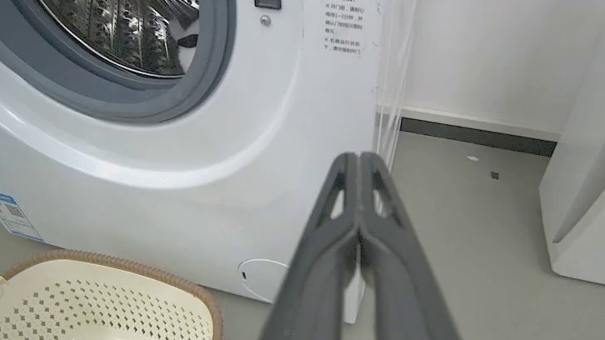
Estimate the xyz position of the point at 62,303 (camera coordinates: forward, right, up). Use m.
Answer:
(0.599, -0.324, -0.180)

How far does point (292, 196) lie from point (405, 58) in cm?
34.7

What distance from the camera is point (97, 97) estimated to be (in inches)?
19.18

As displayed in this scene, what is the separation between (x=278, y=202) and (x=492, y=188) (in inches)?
21.40

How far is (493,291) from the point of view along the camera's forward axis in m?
0.64

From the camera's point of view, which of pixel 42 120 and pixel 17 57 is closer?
pixel 17 57

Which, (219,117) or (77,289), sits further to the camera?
(77,289)

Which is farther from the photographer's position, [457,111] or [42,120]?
[457,111]

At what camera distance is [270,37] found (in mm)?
352

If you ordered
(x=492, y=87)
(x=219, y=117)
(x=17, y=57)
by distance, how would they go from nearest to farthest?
(x=219, y=117) < (x=17, y=57) < (x=492, y=87)

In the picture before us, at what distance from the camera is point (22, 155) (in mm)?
566

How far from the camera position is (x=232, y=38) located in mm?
369

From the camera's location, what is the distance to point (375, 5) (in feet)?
0.93

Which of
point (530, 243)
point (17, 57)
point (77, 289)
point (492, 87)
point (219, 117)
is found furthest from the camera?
point (492, 87)

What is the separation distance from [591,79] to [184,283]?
634mm

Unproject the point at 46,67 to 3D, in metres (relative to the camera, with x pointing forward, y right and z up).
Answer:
(0.497, -0.296, 0.120)

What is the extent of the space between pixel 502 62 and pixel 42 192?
2.684 ft

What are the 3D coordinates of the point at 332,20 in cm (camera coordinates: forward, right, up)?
(30.2, 2.2, 11.4)

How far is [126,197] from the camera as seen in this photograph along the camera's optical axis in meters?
0.55

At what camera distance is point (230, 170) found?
455 millimetres

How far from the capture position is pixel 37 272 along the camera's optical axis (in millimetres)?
561

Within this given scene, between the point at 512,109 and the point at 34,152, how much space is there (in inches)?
33.10

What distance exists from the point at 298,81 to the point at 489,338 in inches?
19.36
